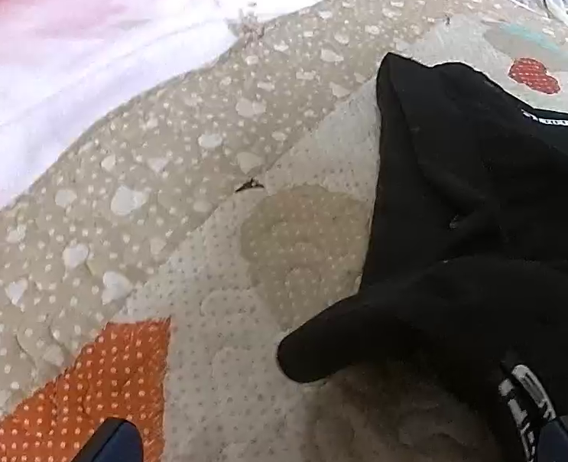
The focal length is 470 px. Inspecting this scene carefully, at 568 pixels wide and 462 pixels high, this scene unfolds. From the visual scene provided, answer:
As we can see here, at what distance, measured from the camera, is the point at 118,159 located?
0.233 meters

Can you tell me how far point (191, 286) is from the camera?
0.189 metres

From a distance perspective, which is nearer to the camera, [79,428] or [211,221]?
[79,428]

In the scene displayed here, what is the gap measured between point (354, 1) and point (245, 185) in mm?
244

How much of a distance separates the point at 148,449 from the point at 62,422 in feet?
0.113

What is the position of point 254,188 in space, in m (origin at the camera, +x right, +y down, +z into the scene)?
(-0.015, -0.021, 0.227)

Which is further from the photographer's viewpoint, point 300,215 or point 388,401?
point 300,215

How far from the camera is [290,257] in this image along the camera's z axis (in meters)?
0.202

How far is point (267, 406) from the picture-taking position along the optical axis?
0.520ft

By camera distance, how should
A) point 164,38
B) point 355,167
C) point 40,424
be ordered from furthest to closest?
point 164,38
point 355,167
point 40,424

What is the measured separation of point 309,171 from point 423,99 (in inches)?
3.53

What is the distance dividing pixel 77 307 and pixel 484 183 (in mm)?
198

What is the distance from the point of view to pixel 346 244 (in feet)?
0.690

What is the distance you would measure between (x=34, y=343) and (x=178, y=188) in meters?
0.098

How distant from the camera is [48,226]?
0.205 meters

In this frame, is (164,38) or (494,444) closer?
(494,444)

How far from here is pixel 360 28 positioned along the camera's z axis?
1.151 ft

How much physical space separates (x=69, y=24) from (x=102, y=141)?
19.4 cm

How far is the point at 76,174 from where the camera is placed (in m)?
0.226

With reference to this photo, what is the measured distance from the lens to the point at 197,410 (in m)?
0.155

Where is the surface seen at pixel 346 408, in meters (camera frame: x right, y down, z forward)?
(0.022, 0.063, 0.160)

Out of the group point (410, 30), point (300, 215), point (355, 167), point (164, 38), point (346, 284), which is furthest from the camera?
point (410, 30)

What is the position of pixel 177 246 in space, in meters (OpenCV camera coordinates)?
(-0.046, 0.006, 0.201)
